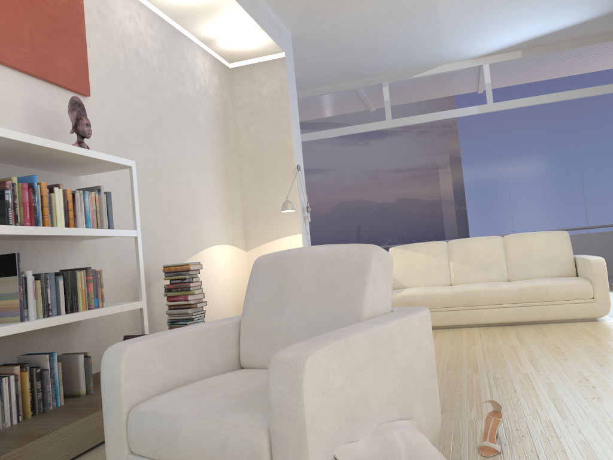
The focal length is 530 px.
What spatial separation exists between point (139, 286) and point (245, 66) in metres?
3.76

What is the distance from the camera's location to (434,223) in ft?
48.2

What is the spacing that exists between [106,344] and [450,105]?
46.1ft

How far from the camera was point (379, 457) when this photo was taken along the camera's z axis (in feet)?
4.96

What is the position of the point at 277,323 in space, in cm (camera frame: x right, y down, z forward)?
(-12, 37, 212)

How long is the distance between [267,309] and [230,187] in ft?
13.4

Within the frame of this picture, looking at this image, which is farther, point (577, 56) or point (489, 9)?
point (577, 56)

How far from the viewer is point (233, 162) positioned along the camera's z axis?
20.5ft

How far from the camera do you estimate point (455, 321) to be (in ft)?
16.7

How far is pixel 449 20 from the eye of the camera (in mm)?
6606

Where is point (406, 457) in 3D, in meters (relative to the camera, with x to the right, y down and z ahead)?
(0.30, 0.68, 1.58)

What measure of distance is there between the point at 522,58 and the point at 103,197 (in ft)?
22.6

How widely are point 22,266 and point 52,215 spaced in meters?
0.49

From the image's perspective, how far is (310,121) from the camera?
547 inches

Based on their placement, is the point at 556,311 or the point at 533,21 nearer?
the point at 556,311

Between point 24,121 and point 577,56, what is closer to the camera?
point 24,121

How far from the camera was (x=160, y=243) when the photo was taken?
4559 mm

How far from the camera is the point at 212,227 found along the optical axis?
5.56m

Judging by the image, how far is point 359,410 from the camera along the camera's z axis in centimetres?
154

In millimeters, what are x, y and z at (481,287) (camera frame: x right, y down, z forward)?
(1660, 550, 5050)

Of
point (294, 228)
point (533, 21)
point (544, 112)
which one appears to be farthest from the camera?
point (544, 112)

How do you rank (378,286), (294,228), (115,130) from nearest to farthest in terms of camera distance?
(378,286) < (115,130) < (294,228)

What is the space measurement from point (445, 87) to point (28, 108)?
7.33 m
